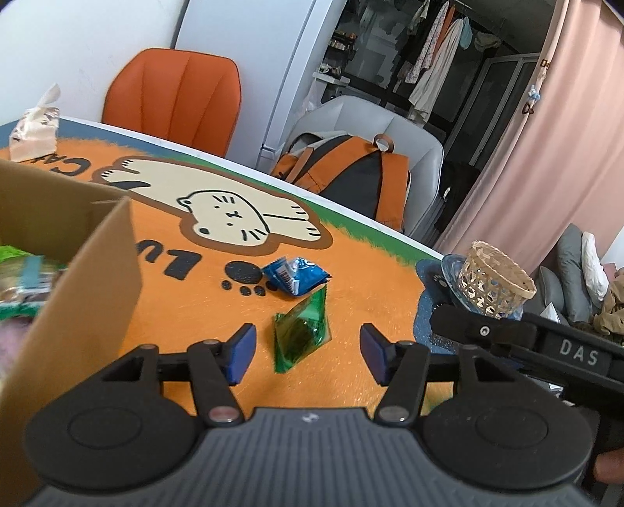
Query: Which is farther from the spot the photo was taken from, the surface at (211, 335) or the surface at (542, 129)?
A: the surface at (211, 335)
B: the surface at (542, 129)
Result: B
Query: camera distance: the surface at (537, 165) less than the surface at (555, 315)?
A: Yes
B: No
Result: B
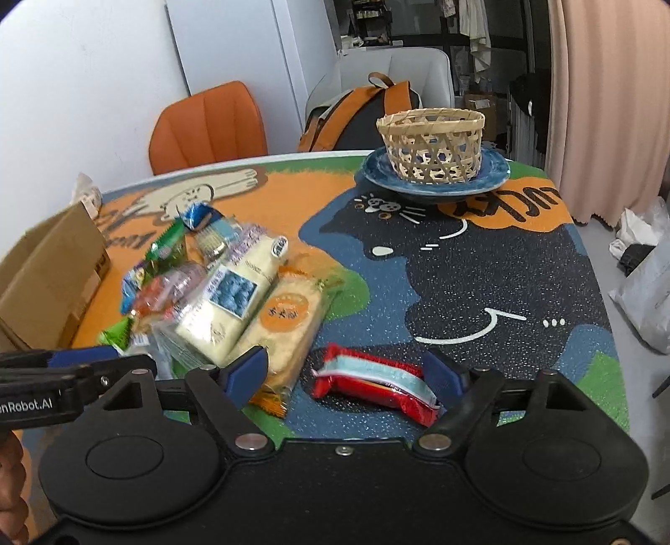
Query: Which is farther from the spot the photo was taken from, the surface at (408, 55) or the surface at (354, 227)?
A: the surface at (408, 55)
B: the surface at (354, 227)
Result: A
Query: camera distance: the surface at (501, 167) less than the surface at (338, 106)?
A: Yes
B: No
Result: A
